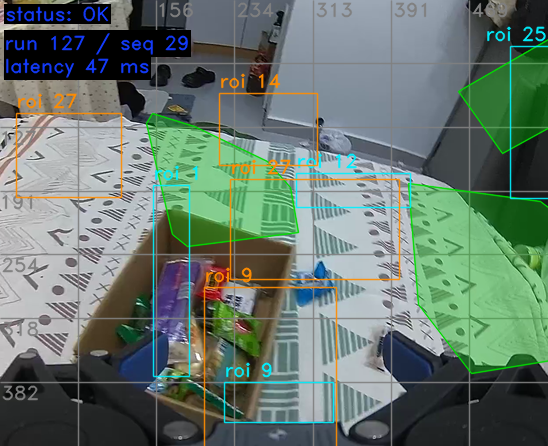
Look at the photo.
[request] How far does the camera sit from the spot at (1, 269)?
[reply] 34.6 centimeters
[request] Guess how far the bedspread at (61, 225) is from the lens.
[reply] 42.9 centimeters
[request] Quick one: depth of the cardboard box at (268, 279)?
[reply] 38.6 centimeters
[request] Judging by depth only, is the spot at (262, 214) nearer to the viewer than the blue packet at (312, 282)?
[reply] no
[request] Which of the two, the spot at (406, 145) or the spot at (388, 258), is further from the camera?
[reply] the spot at (406, 145)
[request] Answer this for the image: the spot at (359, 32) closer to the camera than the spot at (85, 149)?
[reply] no
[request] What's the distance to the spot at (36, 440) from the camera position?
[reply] 4.1 centimeters
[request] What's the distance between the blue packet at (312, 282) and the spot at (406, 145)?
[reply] 150.8 centimeters
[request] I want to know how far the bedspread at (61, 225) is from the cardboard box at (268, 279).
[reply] 33.1 centimeters
